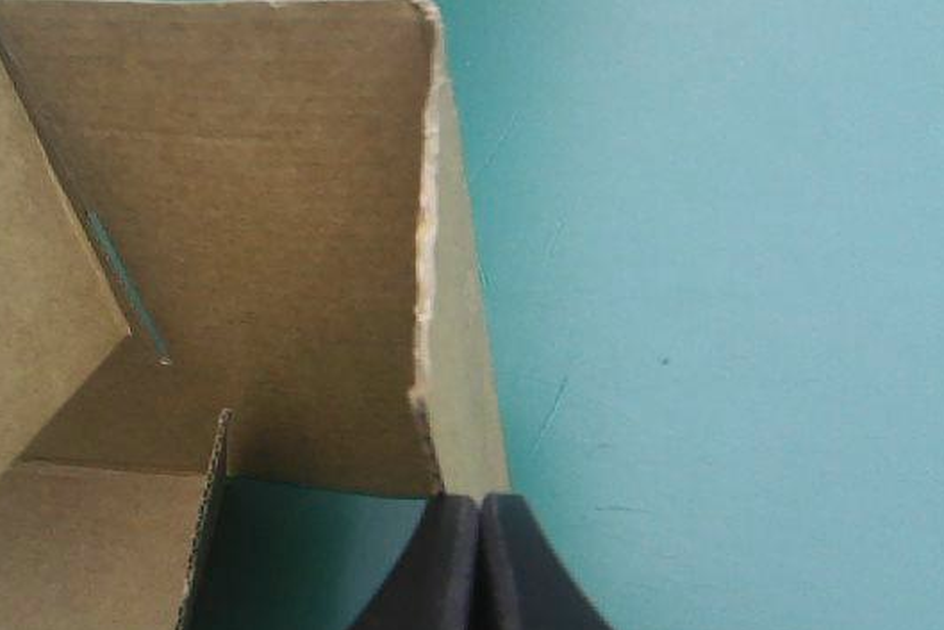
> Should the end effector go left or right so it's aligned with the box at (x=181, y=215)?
left
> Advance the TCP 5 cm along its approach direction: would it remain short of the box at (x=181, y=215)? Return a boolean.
true
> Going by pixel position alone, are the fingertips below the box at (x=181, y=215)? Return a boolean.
true
